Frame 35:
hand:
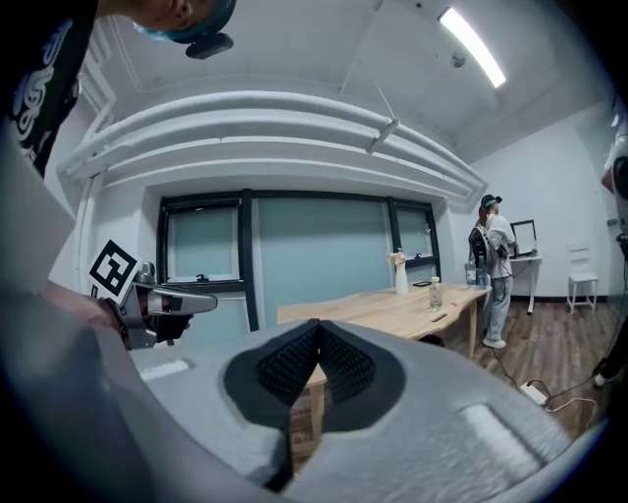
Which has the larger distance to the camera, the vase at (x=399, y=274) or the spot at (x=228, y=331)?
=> the spot at (x=228, y=331)
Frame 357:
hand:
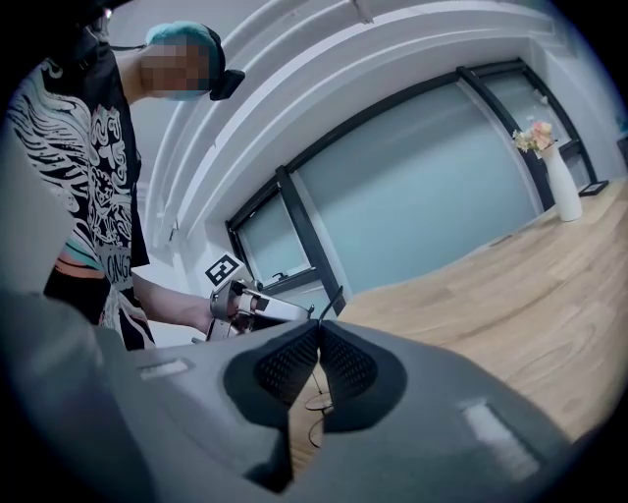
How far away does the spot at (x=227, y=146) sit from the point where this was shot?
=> roughly 0.98m
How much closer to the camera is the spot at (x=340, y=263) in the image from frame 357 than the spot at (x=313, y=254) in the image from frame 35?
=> 0.45m
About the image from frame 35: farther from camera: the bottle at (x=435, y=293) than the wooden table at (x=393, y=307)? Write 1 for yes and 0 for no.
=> 0
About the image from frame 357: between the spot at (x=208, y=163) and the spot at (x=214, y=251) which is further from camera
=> the spot at (x=214, y=251)
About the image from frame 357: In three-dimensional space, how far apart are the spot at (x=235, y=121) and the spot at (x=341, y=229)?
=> roughly 1.17m
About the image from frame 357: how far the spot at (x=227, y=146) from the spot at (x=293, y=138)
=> roughly 0.57m
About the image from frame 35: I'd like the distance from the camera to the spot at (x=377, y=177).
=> roughly 1.51m
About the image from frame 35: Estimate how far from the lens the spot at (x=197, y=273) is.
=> roughly 1.29m
